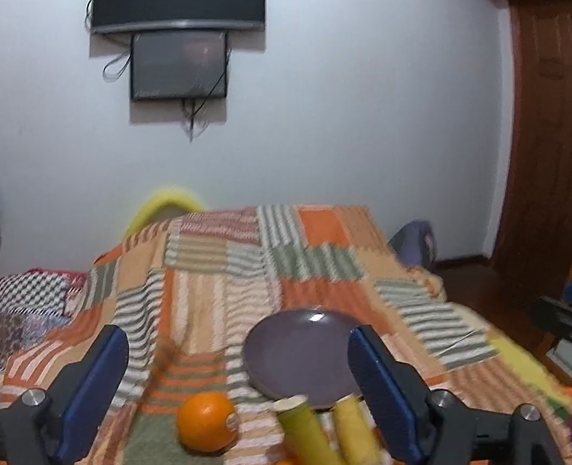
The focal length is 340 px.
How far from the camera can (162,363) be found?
0.382m

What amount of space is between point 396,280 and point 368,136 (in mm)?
1102

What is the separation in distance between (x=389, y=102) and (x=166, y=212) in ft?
4.014

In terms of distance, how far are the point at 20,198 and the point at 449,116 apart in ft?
7.558

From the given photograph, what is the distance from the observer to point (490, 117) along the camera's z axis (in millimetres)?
1845

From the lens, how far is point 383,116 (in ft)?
5.250

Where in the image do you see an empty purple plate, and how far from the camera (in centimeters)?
[296, 352], 44.7 centimeters

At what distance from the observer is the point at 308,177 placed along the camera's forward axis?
62.37 inches

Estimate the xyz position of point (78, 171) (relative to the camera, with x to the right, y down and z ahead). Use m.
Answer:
(-0.887, -0.275, 1.235)

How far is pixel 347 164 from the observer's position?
63.86 inches

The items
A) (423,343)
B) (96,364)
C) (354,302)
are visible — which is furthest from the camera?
(354,302)

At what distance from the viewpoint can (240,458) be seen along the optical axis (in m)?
0.283

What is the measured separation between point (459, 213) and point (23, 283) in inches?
90.04

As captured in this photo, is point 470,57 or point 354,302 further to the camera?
point 470,57

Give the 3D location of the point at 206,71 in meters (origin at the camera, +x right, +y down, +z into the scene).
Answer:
(-0.302, -0.651, 1.209)

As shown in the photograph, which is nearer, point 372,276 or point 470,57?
point 372,276

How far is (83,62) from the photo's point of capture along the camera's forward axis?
109.0cm

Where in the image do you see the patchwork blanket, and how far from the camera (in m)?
[217, 270], 0.618 m

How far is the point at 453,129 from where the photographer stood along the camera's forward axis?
5.806 feet
